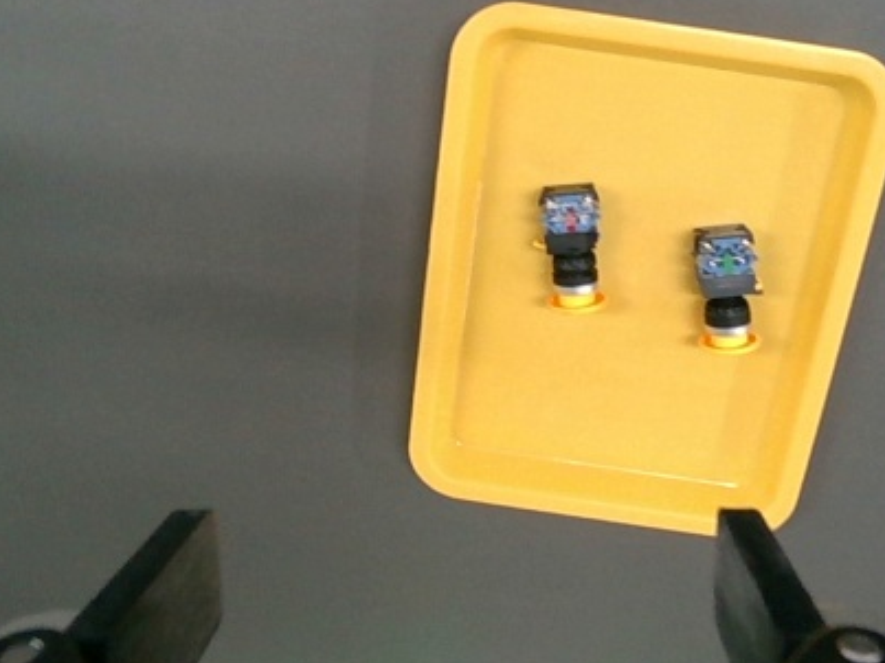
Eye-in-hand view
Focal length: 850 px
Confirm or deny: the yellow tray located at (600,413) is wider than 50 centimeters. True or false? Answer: false
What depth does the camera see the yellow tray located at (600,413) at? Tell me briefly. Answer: Measured from the camera, the yellow tray located at (600,413) is 59.0 centimeters away.
